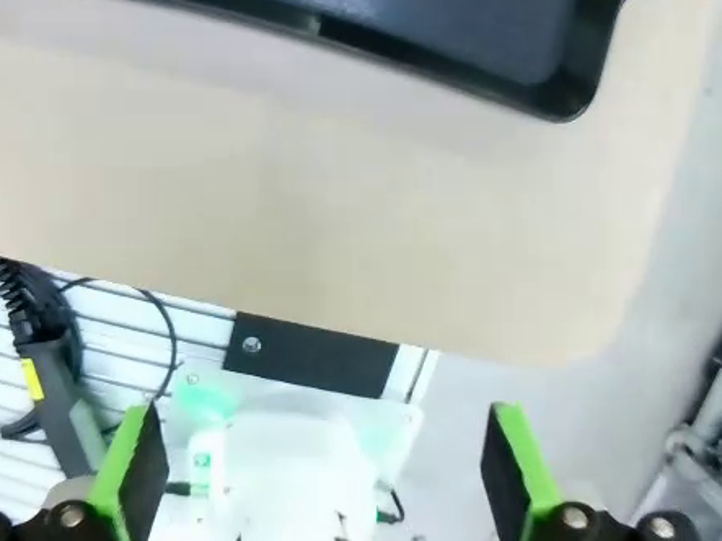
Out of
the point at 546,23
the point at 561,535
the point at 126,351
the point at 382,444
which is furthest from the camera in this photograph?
the point at 382,444

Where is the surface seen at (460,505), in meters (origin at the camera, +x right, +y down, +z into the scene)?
(0.309, 0.712, 1.684)

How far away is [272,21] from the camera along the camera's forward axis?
28.9 cm

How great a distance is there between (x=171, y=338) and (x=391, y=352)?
19.8 cm

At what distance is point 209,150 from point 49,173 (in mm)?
95

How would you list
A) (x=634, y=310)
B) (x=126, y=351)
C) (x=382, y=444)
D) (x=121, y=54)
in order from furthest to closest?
(x=634, y=310), (x=382, y=444), (x=126, y=351), (x=121, y=54)

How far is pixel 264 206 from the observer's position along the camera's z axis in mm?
337

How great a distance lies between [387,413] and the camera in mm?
559

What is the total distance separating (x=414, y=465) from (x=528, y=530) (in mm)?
1574

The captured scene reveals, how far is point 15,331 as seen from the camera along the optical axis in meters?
0.431

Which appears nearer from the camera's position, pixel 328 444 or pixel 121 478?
pixel 121 478

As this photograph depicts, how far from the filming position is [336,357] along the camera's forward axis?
1.729 feet

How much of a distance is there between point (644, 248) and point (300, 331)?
291 millimetres

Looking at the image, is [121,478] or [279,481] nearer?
[121,478]

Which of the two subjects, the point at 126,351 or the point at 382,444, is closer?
the point at 126,351

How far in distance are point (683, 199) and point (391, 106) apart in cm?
145.7

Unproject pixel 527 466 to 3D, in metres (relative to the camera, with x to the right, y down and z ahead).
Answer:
(0.033, 0.039, 0.110)

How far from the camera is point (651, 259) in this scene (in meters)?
1.521

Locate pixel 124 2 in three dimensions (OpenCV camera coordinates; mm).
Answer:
(-127, -146, 280)

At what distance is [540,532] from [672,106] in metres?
0.372

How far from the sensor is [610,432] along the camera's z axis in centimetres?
171.7

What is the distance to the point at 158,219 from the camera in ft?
1.070

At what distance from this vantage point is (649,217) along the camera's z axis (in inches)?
15.57
